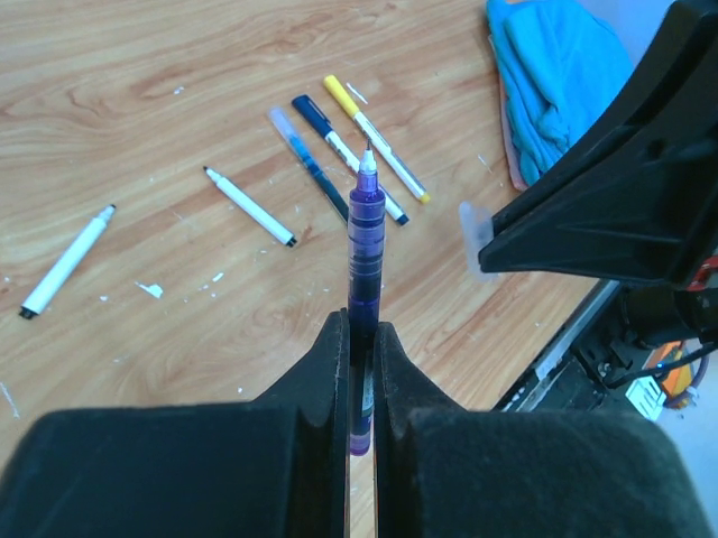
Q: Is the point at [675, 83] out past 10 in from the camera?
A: no
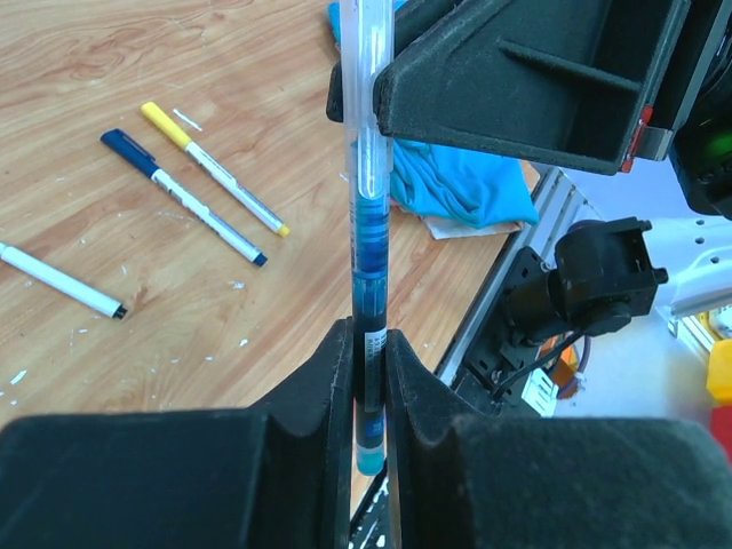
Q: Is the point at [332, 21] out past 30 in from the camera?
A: no
